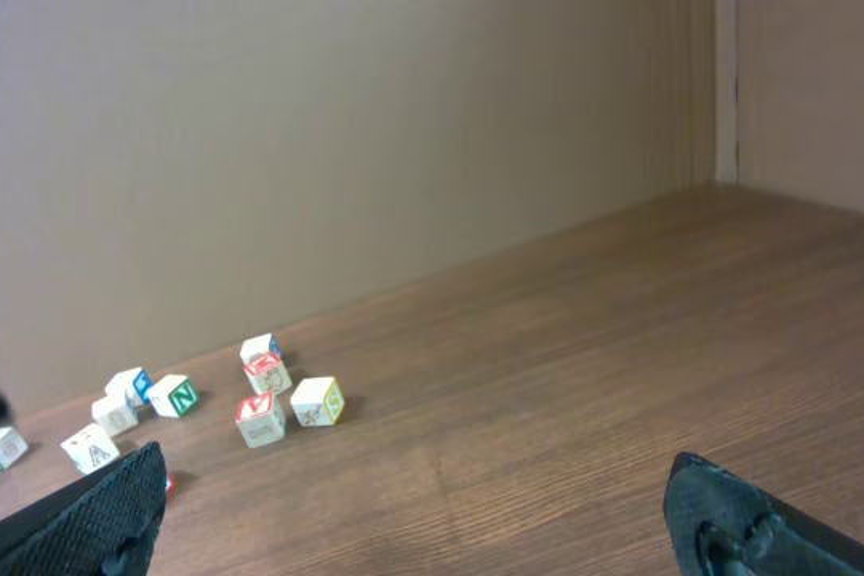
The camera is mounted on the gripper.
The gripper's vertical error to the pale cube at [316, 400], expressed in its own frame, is 189 mm down.
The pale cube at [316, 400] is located 343 mm from the end effector's fingertips.
